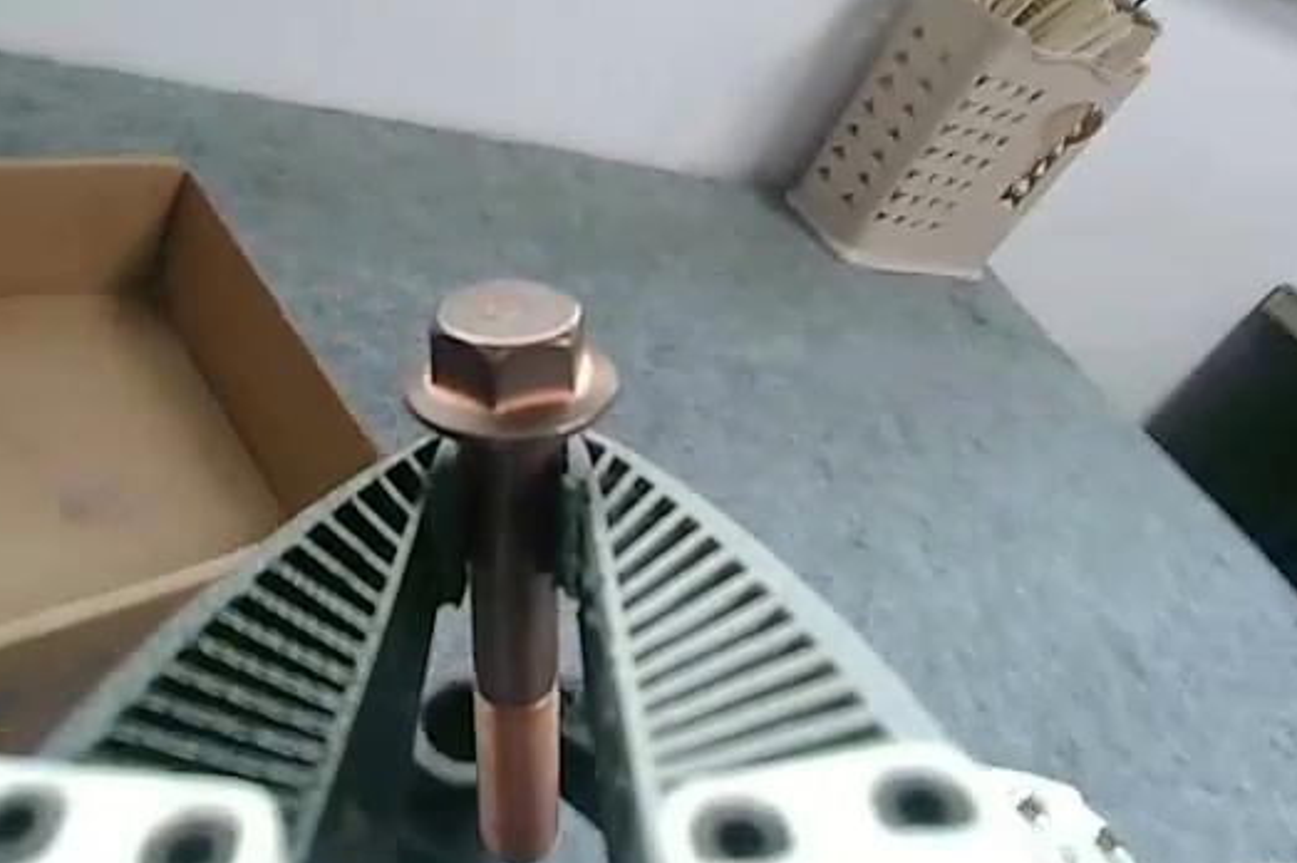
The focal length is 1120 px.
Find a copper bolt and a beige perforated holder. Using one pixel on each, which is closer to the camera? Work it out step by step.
Copper bolt: pixel (512, 380), depth ≈ 11.2 cm
Beige perforated holder: pixel (965, 122), depth ≈ 59.0 cm
Depths: 11.2 < 59.0
Answer: copper bolt
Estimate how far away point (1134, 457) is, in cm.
62.9
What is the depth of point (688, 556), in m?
0.103
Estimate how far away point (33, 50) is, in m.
0.463
